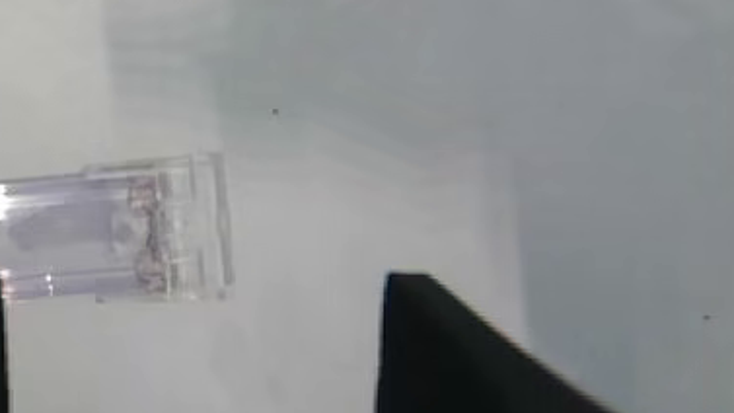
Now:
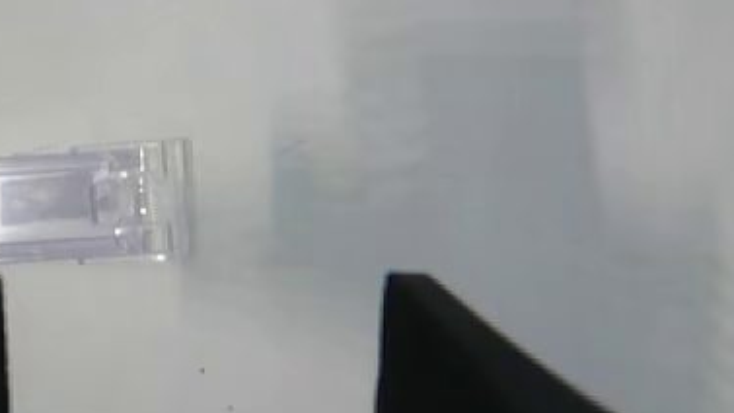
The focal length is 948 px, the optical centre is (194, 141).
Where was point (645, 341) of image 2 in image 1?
out of view
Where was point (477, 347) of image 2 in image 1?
on the gripper
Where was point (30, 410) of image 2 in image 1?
out of view
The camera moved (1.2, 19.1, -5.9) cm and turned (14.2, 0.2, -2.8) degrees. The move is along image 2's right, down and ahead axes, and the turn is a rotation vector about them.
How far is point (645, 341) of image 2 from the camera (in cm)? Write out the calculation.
Same point in image 1: out of view, so can't triangulate
Depth by eye ≈ 30.3 cm
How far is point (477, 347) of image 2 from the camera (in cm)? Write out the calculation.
Same point in image 1: it moves with the camera, so can't triangulate
Depth by eye ≈ 9.7 cm
